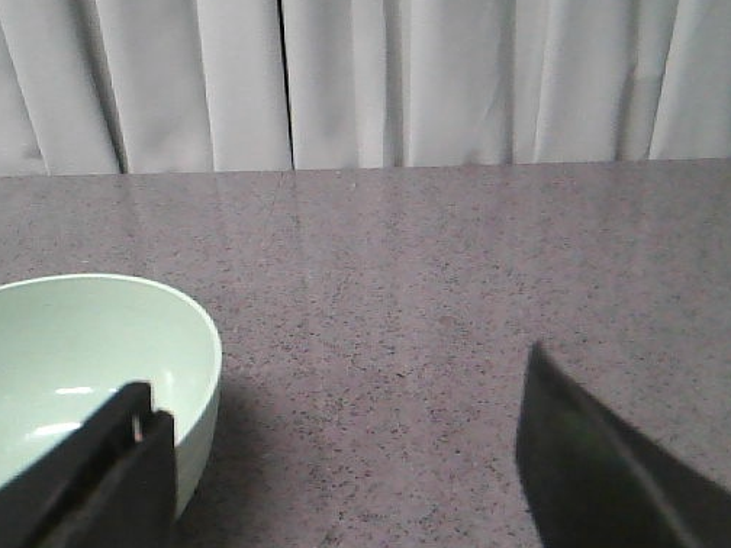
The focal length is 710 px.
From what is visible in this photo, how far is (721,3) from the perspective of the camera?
2.306ft

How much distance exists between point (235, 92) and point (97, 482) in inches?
28.04

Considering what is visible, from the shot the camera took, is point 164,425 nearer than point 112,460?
No

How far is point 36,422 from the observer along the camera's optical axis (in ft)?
1.399

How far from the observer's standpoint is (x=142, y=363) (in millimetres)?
427

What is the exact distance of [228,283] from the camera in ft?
1.964

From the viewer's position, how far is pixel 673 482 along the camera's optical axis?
82 mm

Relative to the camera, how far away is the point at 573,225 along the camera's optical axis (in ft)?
2.199

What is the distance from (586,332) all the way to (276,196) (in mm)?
356

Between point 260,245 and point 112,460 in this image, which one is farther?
point 260,245

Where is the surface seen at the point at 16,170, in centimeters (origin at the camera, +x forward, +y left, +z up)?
(80.7, 40.4, 12.0)

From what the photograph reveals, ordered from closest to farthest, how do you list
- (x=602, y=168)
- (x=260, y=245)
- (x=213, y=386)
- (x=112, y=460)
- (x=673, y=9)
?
(x=112, y=460) → (x=213, y=386) → (x=260, y=245) → (x=673, y=9) → (x=602, y=168)

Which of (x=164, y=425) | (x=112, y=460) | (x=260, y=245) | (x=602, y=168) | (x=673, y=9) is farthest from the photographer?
(x=602, y=168)

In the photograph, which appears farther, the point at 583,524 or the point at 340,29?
the point at 340,29

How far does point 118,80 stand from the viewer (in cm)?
74.5

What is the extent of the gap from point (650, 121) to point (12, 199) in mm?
694

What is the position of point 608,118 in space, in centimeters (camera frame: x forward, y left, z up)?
(76.9, -25.8, 16.6)

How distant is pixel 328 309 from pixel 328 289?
2.9cm

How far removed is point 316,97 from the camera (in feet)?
2.490

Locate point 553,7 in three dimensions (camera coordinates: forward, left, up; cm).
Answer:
(70.5, -18.5, 26.3)

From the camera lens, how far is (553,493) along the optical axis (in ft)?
0.339

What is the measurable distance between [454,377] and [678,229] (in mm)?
297

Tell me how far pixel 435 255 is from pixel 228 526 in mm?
315
